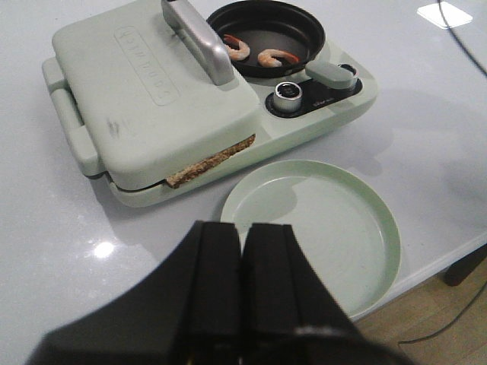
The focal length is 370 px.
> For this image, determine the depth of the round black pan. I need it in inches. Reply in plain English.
The round black pan appears at a camera distance of 22.2 inches.
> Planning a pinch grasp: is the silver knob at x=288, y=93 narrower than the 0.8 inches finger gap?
no
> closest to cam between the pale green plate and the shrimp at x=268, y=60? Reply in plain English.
In the comparison between the pale green plate and the shrimp at x=268, y=60, the closer to the camera is the pale green plate.
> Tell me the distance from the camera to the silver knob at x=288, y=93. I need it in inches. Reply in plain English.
The depth of the silver knob at x=288, y=93 is 17.0 inches.
